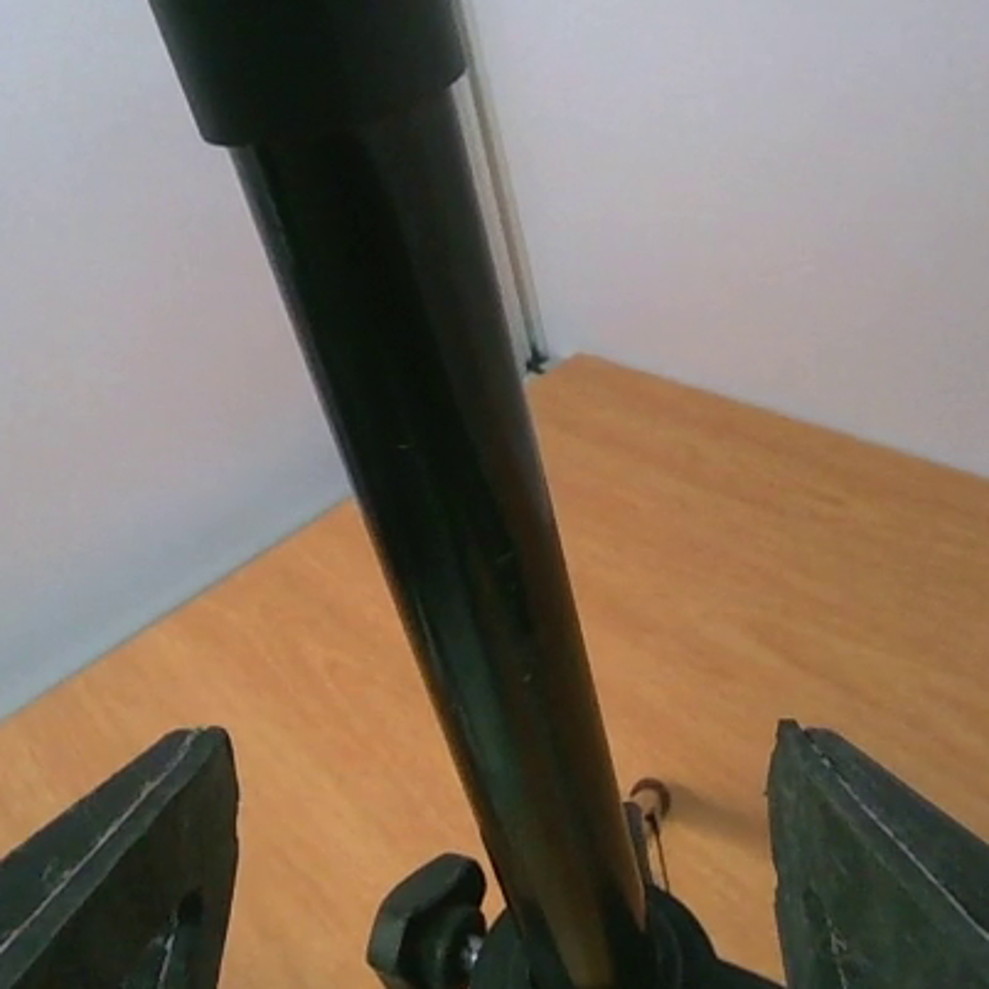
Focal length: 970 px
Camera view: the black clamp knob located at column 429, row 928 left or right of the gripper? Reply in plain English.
Hmm, left.

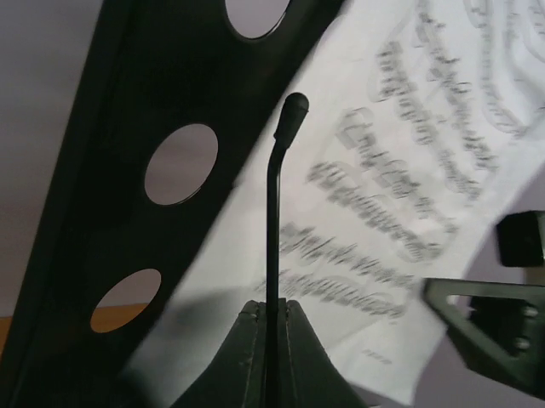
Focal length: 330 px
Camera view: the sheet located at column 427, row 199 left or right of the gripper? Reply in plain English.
Hmm, right.

